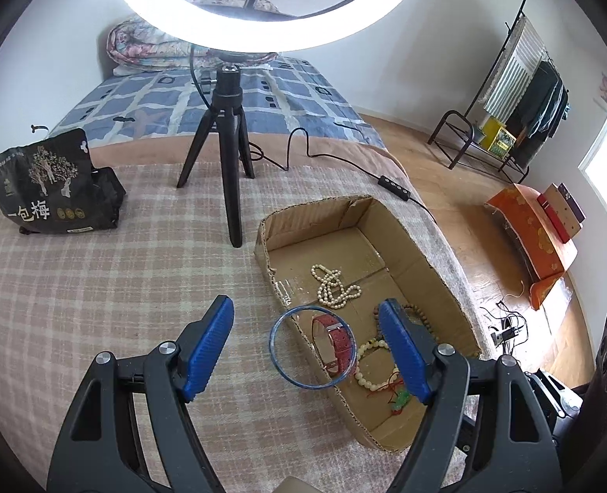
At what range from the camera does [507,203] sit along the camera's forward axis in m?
1.102

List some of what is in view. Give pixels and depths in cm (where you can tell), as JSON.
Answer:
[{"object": "cardboard box", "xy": [415, 272], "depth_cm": 27.9}, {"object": "pearl necklace", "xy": [334, 286]}, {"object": "clear blue bangle", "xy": [278, 362]}, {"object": "pale bead bracelet", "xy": [368, 366]}, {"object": "black snack bag", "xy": [50, 187]}, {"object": "red watch strap", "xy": [338, 343], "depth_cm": 18.5}]

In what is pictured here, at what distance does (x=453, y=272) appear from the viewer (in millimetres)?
351

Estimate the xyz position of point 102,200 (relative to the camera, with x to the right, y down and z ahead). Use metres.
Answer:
(-0.241, -0.053, 0.210)

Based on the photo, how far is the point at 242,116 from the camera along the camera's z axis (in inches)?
9.36

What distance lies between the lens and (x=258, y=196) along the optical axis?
341 millimetres

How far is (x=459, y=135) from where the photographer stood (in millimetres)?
1350

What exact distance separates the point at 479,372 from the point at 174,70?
42.93 inches

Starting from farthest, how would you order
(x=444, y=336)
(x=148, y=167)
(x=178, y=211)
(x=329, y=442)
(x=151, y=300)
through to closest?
(x=148, y=167) > (x=178, y=211) > (x=444, y=336) > (x=151, y=300) > (x=329, y=442)

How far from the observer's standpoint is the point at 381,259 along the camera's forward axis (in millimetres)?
319

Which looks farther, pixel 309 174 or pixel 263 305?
pixel 309 174

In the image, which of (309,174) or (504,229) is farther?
(504,229)

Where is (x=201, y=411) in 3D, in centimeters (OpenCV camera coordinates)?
(-9.4, 15.3, 16.9)

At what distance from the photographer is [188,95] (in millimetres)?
527

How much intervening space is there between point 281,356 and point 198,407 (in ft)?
0.328

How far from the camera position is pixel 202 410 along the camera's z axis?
6.72 inches

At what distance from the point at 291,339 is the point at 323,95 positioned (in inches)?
32.58

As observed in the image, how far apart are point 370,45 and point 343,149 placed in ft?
4.293
